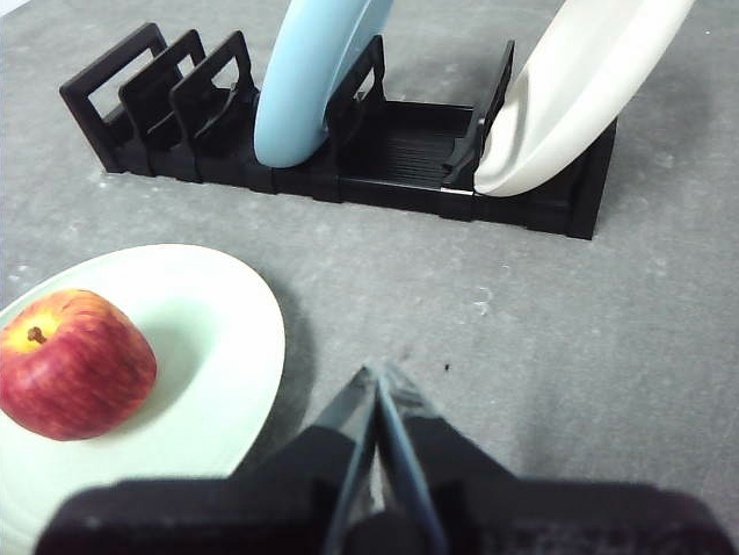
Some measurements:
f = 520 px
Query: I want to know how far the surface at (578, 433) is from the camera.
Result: 25.5 cm
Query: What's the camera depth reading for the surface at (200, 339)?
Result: 32.4 cm
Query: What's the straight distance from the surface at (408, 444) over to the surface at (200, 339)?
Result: 26.0 cm
